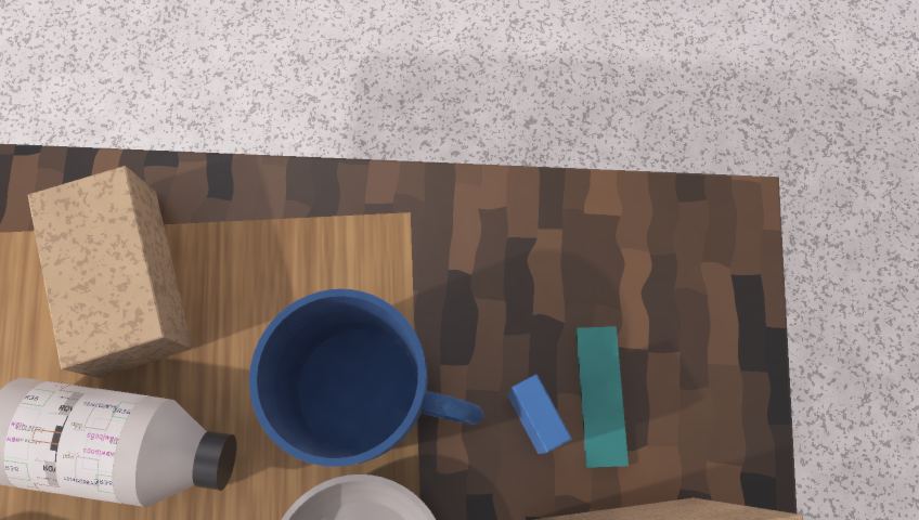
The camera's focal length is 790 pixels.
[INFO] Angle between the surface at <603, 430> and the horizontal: 0°
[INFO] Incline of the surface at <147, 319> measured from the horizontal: 0°
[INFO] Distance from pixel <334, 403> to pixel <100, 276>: 149 millimeters
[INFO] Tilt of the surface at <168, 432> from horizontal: 44°
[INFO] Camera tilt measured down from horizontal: 76°
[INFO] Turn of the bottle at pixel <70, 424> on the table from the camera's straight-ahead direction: 79°
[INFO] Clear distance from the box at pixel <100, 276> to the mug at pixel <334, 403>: 60 millimeters
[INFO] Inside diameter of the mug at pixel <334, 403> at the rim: 80 millimeters
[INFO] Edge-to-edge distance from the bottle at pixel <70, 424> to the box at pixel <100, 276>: 7 millimeters
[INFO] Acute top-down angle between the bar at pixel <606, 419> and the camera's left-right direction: 88°
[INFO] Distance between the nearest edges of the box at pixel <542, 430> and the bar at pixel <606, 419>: 14 millimeters
